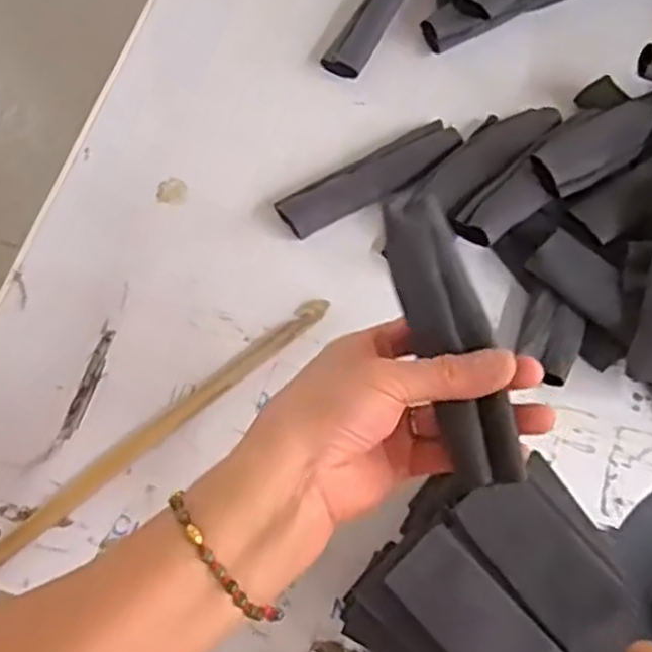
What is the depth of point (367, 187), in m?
0.586
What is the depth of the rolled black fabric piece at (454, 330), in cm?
38.0
